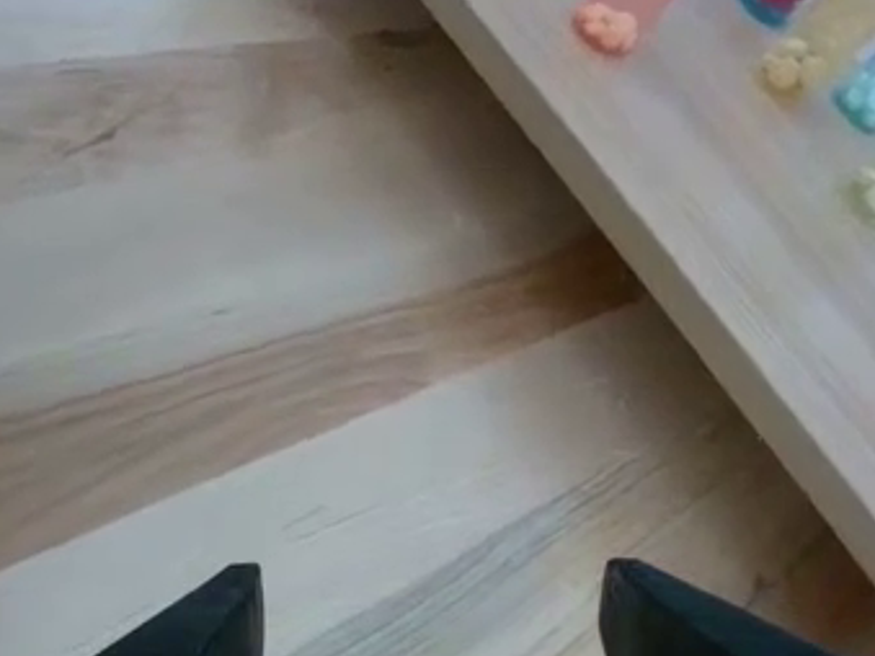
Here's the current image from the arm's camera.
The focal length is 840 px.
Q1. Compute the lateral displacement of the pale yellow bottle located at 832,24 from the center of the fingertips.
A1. 15.2 cm to the right

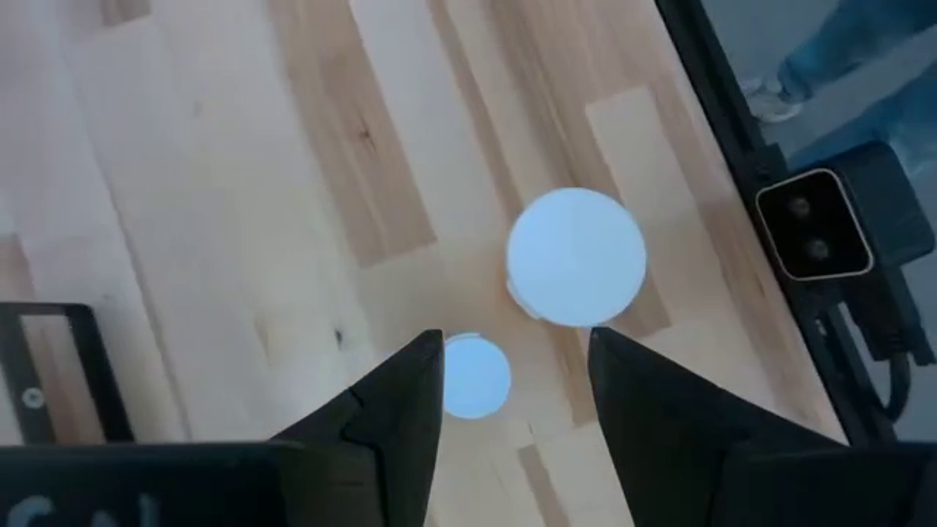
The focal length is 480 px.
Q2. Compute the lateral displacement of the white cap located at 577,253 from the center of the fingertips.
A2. 2.3 cm to the right

